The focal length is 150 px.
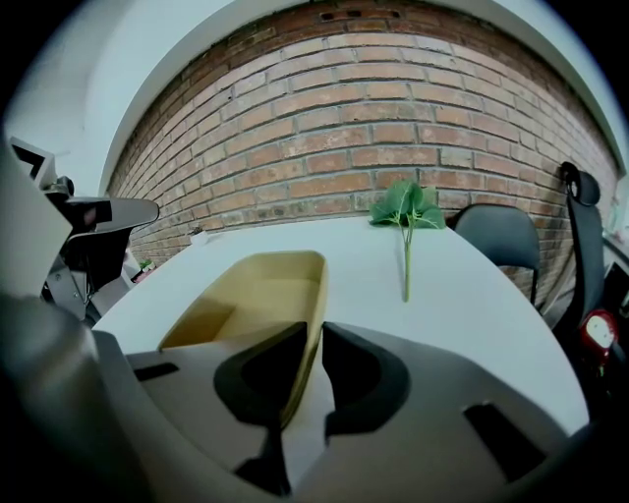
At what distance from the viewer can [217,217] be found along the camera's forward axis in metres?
0.503

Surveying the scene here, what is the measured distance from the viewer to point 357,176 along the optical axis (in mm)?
352

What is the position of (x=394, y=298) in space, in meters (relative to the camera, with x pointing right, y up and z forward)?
(0.089, -0.053, 0.149)

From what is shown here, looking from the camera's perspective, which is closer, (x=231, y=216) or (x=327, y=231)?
(x=327, y=231)

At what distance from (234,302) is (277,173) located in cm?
36.3

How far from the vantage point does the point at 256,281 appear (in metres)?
0.168

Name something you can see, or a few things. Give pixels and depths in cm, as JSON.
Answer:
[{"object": "green leafy sprig", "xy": [403, 212], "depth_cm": 25.7}, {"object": "tan rectangular container", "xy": [250, 294], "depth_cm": 16.1}]

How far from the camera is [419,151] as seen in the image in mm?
285

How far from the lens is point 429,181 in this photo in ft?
1.025

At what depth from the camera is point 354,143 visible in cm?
31.4

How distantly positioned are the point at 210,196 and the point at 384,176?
1.891ft

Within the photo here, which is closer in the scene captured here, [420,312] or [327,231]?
[420,312]

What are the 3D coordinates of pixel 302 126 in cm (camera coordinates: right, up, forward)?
(-3.1, 31.7, 31.3)

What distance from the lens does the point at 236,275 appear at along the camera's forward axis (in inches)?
6.16

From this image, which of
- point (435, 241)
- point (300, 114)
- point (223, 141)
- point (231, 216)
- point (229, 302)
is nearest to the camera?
point (229, 302)

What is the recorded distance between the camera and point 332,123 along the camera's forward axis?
0.977 feet

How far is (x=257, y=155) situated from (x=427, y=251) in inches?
18.48

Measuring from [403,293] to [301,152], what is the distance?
389 mm
